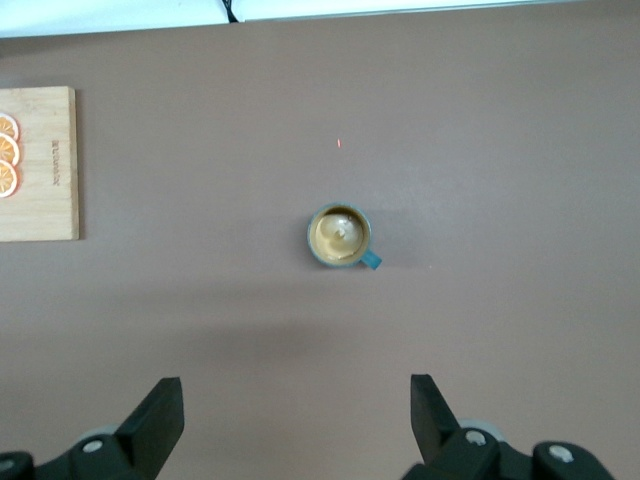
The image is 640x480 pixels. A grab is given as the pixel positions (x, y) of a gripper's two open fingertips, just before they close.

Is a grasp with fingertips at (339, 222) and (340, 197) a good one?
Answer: Yes

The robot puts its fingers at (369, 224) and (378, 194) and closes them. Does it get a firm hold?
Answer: No

